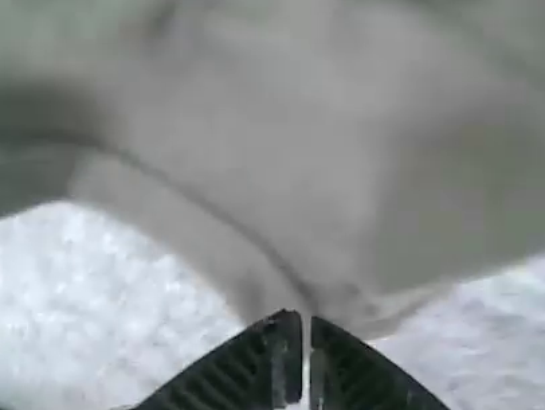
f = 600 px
Operator: What's the depth of the spot at (x=285, y=117) in this frame? (Unit: cm)
Robot: about 13.2cm
Operator: Compare the depth of the spot at (x=542, y=258) and the spot at (x=450, y=386); which is closer to the camera?
Robot: the spot at (x=542, y=258)
Operator: i need the depth for the spot at (x=267, y=28)
(Unit: cm)
Robot: about 12.1cm
Operator: What depth would a depth sensor at the camera report for the spot at (x=500, y=230)? (Unit: cm)
Robot: about 13.3cm
Operator: Is the gap between the camera and the spot at (x=537, y=276) smaller than 10cm? True or false?
Robot: false
Operator: Camera-to-spot at (x=203, y=186) range? (Unit: cm)
Robot: about 15.4cm
